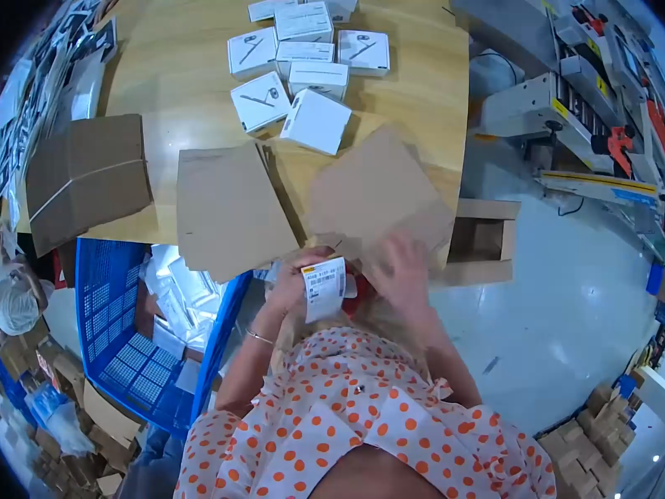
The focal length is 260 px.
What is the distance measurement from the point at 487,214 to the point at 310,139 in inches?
38.79

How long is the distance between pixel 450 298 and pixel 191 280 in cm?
125.2

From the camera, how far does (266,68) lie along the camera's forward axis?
1.503ft

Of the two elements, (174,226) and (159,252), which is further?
(159,252)

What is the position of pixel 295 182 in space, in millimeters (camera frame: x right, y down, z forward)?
(-72, -130, 483)

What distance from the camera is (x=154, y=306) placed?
1180 mm

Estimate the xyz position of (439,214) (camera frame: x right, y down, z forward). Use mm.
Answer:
(214, -72, 483)

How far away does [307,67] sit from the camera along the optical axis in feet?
1.159

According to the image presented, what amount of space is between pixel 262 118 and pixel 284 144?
0.232ft

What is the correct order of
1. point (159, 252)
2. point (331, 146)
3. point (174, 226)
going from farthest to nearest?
point (159, 252) > point (174, 226) > point (331, 146)

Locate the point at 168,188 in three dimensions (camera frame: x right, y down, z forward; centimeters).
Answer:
(-36.4, -13.9, 47.5)

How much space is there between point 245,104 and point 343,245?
335 millimetres

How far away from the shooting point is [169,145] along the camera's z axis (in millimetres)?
459

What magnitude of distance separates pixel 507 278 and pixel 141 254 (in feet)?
6.552

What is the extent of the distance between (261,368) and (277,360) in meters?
0.140

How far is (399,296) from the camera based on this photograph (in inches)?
15.49

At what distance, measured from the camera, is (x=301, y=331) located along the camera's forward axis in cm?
52.8

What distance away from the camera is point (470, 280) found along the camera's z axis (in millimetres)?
1127

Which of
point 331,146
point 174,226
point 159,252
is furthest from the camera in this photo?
point 159,252

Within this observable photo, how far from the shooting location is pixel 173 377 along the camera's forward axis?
45.22 inches

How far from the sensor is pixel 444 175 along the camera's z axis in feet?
1.612

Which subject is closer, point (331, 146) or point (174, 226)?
point (331, 146)
